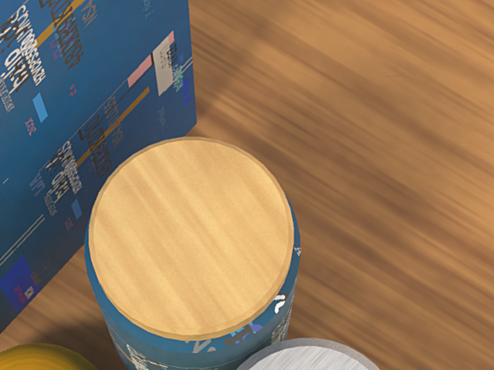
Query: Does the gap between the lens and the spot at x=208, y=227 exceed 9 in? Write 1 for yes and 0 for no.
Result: 1
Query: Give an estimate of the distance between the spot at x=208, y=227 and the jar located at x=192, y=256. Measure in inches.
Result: approximately 0.5 in
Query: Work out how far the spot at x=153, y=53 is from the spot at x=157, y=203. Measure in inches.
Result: approximately 2.7 in
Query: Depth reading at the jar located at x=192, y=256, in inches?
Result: approximately 21.8 in
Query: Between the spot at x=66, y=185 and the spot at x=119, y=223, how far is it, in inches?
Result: approximately 2.9 in
